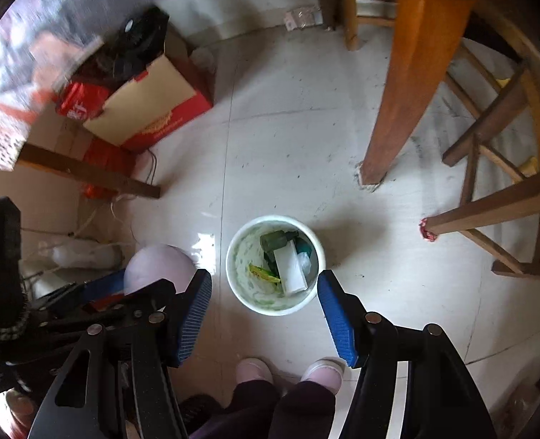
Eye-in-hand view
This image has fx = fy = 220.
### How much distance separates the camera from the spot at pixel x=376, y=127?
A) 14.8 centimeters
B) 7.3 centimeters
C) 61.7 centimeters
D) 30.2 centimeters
D

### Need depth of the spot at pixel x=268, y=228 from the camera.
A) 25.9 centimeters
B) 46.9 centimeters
B

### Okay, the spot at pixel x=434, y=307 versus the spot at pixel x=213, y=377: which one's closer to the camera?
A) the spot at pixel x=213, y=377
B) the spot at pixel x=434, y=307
B

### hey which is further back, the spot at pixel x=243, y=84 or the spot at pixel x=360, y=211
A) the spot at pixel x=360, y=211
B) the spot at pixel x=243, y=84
B

